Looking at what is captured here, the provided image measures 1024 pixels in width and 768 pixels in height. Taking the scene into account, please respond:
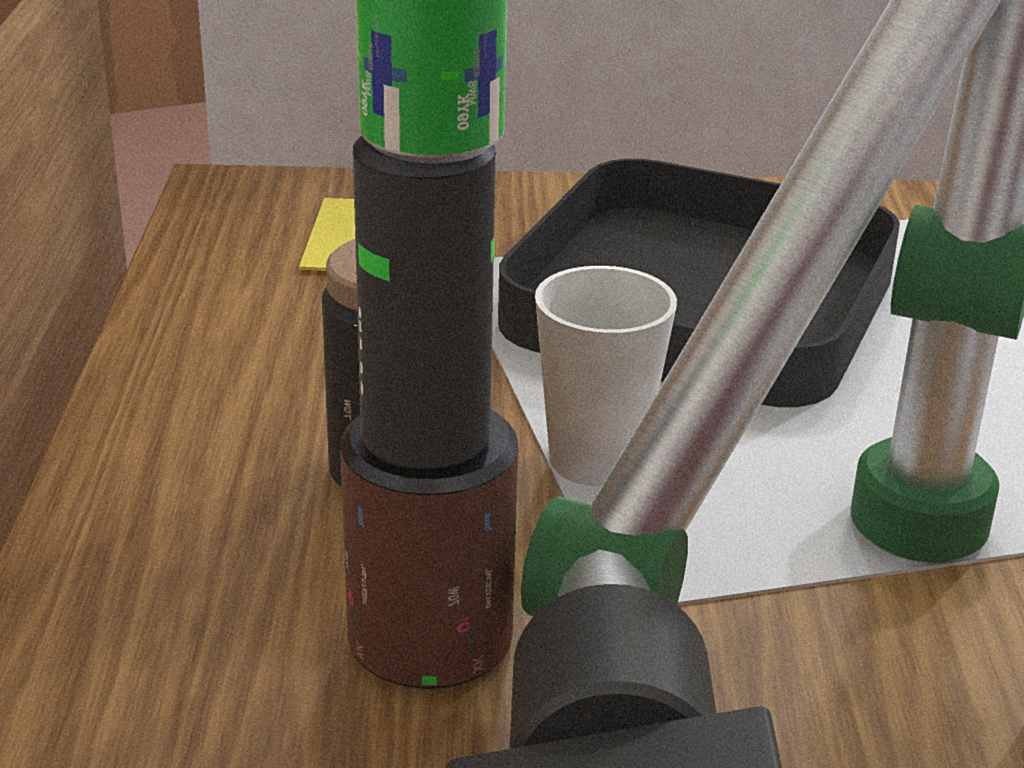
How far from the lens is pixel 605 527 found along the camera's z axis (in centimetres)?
66.9

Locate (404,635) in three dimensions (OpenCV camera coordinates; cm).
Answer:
(-4.5, 10.6, 68.3)

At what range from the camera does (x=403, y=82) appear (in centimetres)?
56.1

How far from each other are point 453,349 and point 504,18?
0.417 feet

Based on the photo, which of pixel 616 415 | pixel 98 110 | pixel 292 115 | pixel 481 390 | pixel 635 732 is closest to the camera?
pixel 635 732

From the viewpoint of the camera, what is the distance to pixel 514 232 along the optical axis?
1.09 m

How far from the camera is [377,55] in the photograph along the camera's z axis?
562 mm

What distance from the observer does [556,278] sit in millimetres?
823

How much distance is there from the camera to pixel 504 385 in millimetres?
921

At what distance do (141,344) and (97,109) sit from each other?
0.850 feet

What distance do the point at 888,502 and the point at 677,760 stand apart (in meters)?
0.29

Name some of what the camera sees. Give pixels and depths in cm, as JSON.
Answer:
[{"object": "can", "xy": [430, 562], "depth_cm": 66.2}]

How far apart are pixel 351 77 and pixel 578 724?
2.928 feet

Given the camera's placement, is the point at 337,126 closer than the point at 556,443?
No

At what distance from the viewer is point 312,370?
0.93 metres

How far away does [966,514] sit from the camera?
2.518 ft

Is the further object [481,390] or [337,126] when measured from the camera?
[337,126]

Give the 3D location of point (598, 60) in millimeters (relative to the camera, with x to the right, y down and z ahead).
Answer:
(71, -267, 1337)
